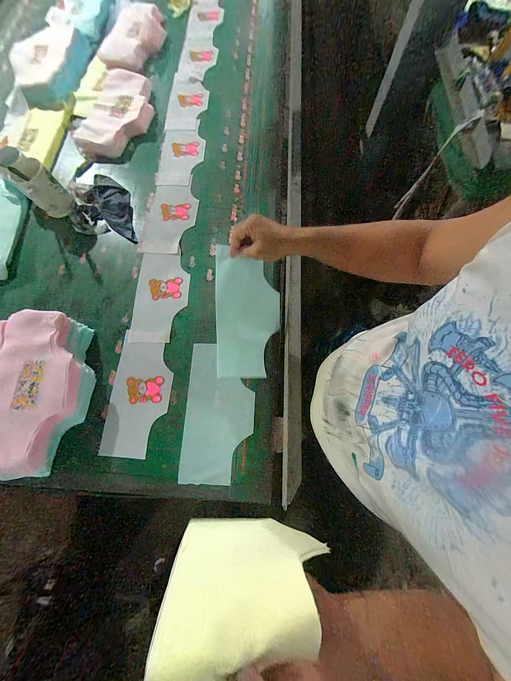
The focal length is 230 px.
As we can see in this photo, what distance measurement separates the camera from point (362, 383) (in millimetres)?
308

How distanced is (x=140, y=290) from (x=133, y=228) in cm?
19.9

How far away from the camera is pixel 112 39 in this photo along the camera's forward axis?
31.17 inches

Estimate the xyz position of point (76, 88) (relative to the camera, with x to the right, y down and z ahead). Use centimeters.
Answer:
(-64.8, -91.2, 81.9)

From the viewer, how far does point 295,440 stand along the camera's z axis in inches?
20.04

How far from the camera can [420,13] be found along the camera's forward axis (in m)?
0.85

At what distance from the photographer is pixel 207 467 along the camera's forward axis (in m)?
0.48

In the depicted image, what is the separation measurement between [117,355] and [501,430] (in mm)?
651

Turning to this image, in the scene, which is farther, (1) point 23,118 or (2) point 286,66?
(2) point 286,66

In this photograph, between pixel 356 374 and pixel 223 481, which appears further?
pixel 223 481

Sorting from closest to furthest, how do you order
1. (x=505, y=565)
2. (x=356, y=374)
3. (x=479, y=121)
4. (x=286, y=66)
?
1. (x=505, y=565)
2. (x=356, y=374)
3. (x=479, y=121)
4. (x=286, y=66)

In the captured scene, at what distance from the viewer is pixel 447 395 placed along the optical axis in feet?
0.71

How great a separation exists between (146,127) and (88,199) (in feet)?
1.10

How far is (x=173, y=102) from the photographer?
0.78 metres

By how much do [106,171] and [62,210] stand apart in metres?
0.19

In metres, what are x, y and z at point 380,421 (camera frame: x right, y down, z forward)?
(0.148, 0.095, 0.269)

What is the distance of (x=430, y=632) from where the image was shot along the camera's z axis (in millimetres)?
239

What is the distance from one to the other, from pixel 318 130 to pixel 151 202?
2.950ft

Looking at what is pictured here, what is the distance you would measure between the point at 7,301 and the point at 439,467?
91.9cm

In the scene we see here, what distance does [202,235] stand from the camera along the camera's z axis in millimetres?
639

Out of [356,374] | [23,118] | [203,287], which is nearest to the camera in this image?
[356,374]

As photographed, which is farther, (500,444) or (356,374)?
(356,374)

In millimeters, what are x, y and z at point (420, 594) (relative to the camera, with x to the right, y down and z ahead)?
(197, 304, 271)
